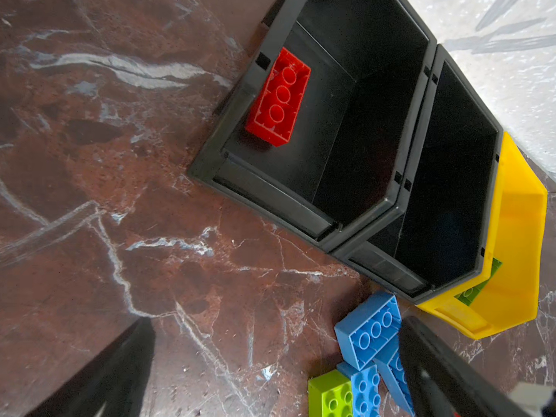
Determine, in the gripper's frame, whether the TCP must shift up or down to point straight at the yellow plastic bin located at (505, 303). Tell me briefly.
Move down.
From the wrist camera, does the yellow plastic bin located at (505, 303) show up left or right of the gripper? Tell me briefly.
Right.
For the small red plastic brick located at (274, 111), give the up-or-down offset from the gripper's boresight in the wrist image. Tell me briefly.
4.5 centimetres up in the tool frame.
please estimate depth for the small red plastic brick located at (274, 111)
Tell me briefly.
About 19.8 centimetres from the camera.
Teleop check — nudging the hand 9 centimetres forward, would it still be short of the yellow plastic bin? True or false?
true
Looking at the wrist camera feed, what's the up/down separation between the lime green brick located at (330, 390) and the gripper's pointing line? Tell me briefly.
Shift 14.4 centimetres down to line up.
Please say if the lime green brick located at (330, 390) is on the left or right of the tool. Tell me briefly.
Right, as far as I can tell.
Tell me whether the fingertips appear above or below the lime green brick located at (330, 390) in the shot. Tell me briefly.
In the shot, the fingertips are above the lime green brick located at (330, 390).
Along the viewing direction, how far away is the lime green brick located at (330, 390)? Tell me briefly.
I'd say 20.8 centimetres.
